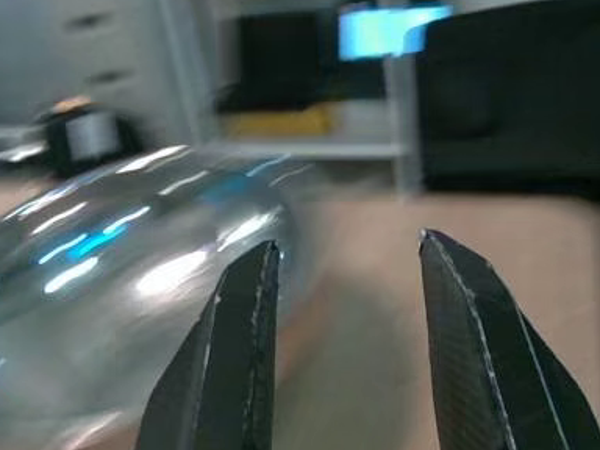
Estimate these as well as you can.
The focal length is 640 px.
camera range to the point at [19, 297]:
12.1 inches.
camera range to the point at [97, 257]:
12.8 inches.
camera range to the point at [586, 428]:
2.7 inches.
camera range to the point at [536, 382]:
2.8 inches.
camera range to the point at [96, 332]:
11.8 inches.
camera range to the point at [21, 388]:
10.6 inches.
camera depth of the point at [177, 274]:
12.4 inches.
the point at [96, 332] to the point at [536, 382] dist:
10.3 inches.
